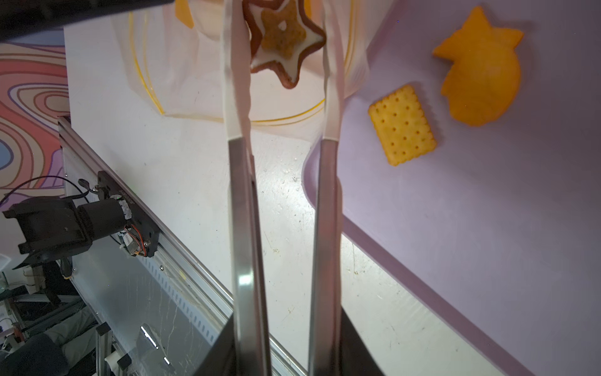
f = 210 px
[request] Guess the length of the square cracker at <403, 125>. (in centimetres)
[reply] Approximately 4.9 cm
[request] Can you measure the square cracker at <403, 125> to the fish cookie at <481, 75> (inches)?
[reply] Approximately 1.9 in
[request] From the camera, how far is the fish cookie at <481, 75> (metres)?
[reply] Approximately 0.129 m
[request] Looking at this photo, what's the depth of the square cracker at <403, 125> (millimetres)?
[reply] Approximately 159 mm
